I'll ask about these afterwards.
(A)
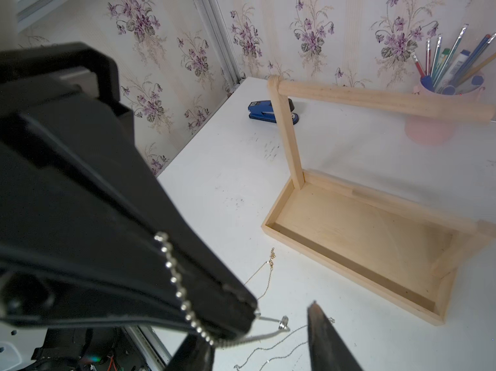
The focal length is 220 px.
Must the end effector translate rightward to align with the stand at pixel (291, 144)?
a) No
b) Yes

b

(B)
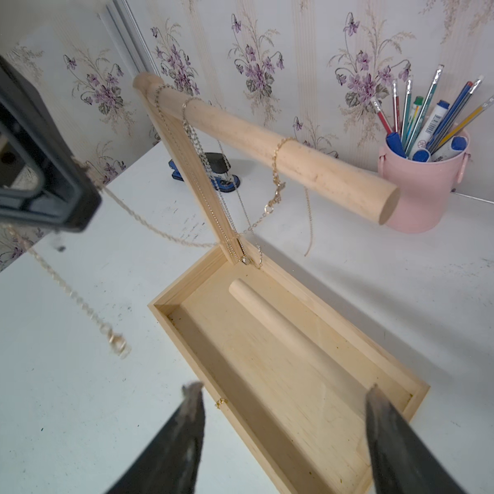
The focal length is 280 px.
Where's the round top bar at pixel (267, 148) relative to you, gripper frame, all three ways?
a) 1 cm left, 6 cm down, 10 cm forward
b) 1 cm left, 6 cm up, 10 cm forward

b

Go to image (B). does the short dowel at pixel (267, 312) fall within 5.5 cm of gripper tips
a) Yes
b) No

b

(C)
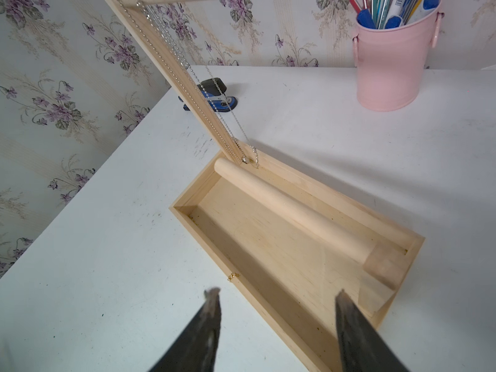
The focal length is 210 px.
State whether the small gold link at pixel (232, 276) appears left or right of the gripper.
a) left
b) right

a

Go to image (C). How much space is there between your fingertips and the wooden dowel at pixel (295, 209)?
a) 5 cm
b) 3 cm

a

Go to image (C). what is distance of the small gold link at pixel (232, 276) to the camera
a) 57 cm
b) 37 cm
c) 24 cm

c

